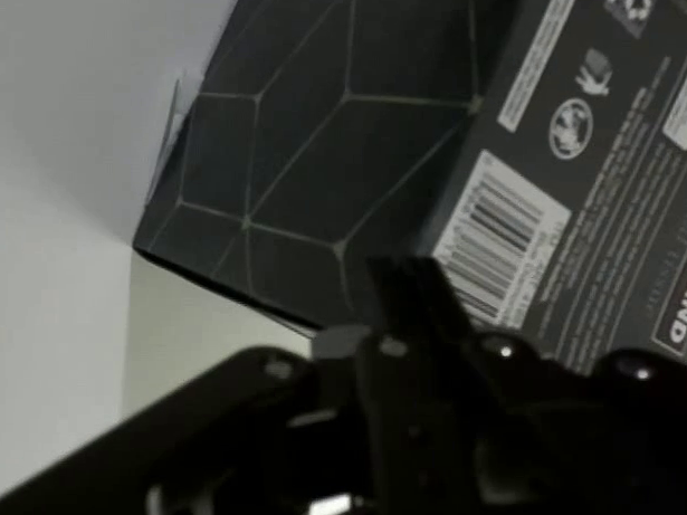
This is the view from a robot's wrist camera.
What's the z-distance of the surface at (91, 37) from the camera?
The surface at (91, 37) sits about 248 millimetres away.

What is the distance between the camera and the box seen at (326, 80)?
Maybe 223 millimetres.

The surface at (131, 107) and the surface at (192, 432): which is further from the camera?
Probably the surface at (131, 107).

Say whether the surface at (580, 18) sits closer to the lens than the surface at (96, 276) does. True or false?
true

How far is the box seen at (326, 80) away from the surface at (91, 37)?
I'd say 81 millimetres.

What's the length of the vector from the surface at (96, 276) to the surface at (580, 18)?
My estimate is 163 millimetres.

